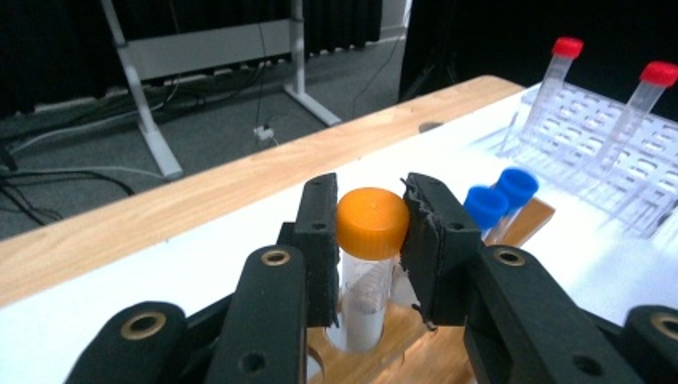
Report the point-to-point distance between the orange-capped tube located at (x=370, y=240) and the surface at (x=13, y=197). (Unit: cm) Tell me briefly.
Roughly 156.9 cm.
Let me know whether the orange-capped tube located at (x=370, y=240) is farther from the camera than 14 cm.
No.
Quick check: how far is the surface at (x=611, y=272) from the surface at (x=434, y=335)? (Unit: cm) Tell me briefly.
Approximately 17.0 cm.
